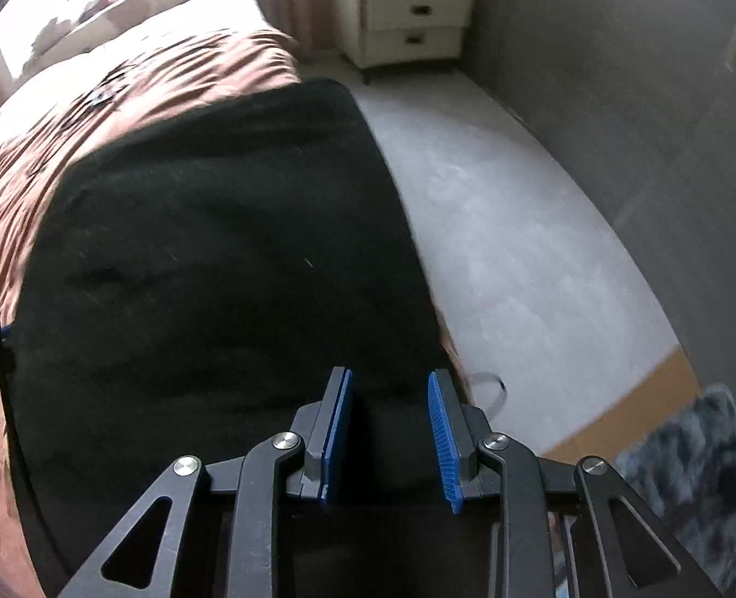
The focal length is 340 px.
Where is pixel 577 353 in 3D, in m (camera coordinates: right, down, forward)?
(0.473, 0.126, 0.671)

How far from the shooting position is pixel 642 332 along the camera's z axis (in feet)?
2.246

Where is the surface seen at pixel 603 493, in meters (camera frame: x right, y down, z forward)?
(0.050, 0.042, 0.052)

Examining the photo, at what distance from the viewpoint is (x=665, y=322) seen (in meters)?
0.689

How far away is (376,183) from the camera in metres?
0.190

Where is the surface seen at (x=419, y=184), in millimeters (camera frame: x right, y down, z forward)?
(139, -314, 900)

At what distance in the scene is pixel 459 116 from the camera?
41.83 inches

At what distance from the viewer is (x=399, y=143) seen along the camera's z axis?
3.209 feet

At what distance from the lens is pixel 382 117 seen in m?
1.048

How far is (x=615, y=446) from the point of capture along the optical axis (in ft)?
1.893

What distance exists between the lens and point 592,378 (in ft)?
2.115

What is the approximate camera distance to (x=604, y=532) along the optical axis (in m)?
0.042
